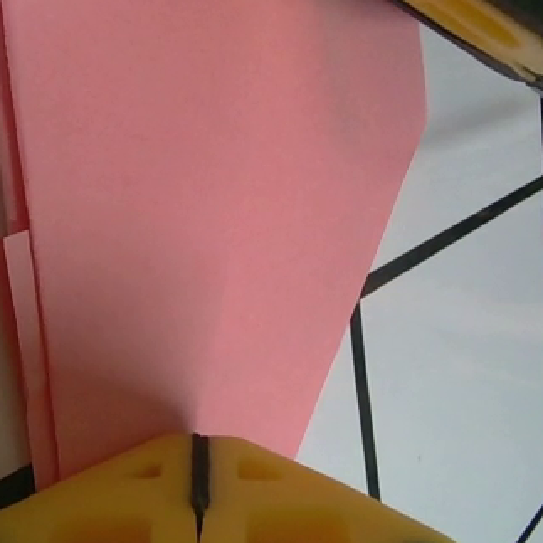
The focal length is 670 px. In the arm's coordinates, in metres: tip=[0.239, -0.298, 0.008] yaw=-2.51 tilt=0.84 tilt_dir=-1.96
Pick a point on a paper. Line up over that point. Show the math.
Paper: at (209, 98)
Going straight down, the gripper lands at: (176, 461)
Gap right in the picture: about 0.006 m
Gap up in the picture: about 0.052 m
Picture right, in the arm's axes = (cos(yaw), sin(yaw)) = (cos(-2.51), sin(-2.51)) = (-0.807, -0.590)
Picture up, in the arm's axes = (-sin(yaw), cos(yaw)) = (0.590, -0.807)
Move = gap right * picture right + gap up * picture up = 0.006 * (-0.807, -0.590) + 0.052 * (0.590, -0.807) = (0.026, -0.046) m
Target = tip + move = (0.239, -0.298) + (0.026, -0.046) = (0.265, -0.344) m
Length of the move = sqrt(0.026^2 + (-0.046)^2) = 0.053 m
Lined up already (within 0.02 m)? 0.053 >= 0.02, so no
